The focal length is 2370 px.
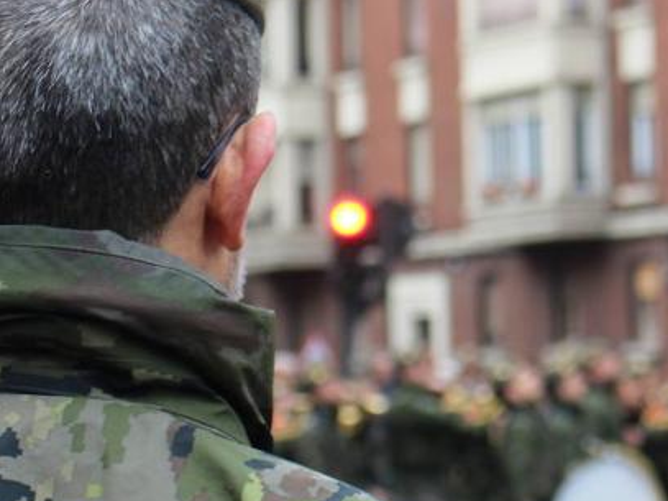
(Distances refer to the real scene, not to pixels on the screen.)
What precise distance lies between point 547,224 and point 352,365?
80.8ft

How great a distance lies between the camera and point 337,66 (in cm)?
5072

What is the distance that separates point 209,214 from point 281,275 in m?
50.3

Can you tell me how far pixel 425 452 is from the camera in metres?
15.4

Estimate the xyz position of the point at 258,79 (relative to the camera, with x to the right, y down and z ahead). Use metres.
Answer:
(-0.06, -0.15, 2.06)

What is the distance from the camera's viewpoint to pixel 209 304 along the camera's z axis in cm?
188

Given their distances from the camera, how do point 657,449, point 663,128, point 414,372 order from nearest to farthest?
point 414,372, point 657,449, point 663,128

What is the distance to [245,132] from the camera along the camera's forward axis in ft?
6.62

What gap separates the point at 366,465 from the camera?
1630 cm

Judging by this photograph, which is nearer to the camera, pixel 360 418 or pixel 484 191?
pixel 360 418

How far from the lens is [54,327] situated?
1.86 meters

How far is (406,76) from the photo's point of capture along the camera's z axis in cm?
4776

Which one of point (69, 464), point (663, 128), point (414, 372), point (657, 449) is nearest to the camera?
point (69, 464)

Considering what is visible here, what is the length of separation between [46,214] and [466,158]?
4352 centimetres

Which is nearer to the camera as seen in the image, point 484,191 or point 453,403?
point 453,403

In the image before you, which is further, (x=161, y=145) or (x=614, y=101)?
(x=614, y=101)

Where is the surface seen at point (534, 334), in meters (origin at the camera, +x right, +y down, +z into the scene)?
(3.67, 1.54, 43.38)

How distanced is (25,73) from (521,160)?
41.6m

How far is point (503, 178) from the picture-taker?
144ft

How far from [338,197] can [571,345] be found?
2.96 m

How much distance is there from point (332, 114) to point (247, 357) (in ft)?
161

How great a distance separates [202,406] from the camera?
189 cm

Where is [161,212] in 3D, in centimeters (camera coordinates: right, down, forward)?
(-14, -3, 196)
